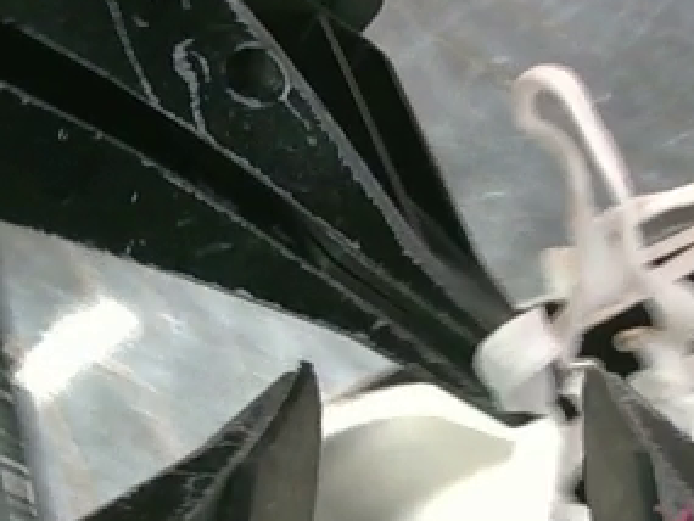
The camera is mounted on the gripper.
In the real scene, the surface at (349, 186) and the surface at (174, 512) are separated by 64 millimetres, point to point.
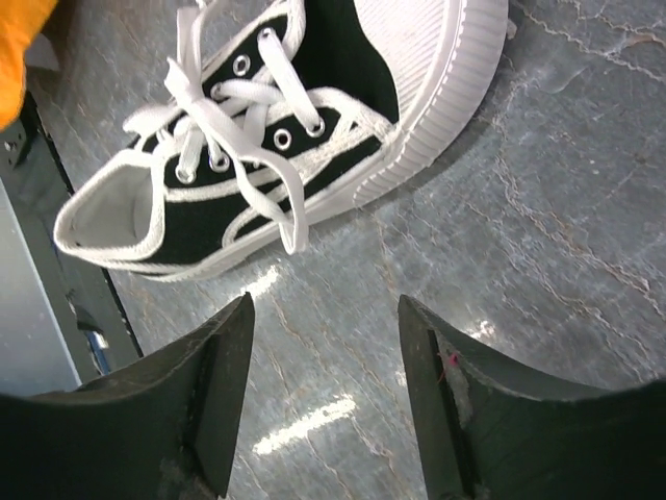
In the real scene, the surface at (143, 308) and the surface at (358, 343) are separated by 210 millimetres, point to point.
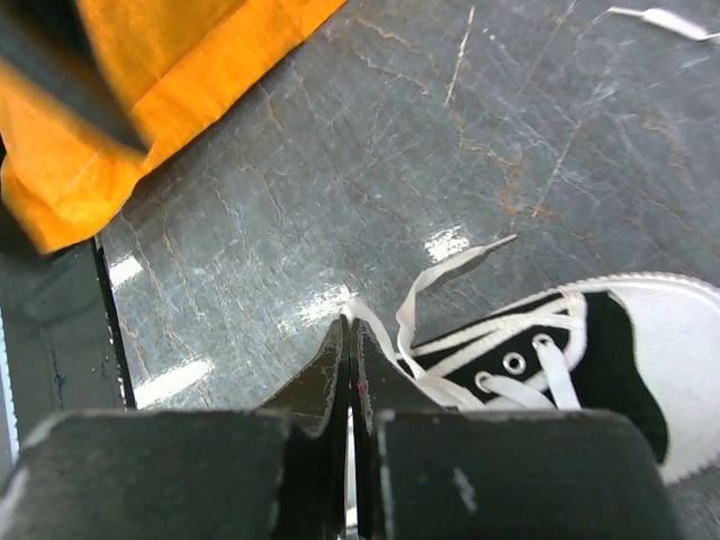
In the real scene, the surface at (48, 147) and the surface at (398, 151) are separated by 239 millimetres, point to point.
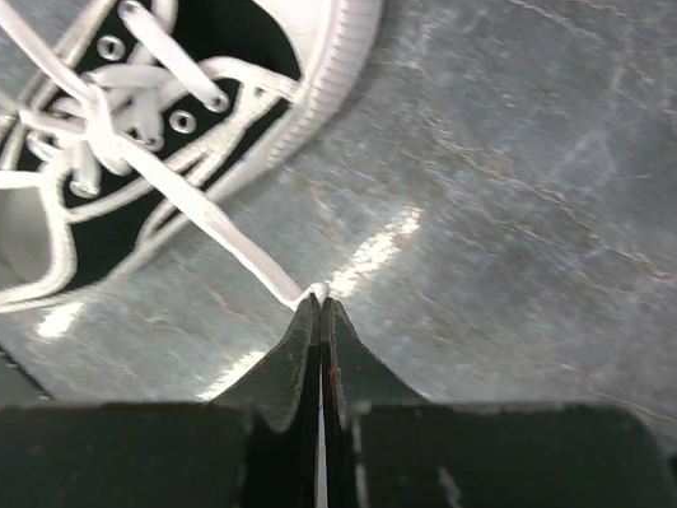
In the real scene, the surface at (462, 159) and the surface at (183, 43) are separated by 124 millimetres, point to point.
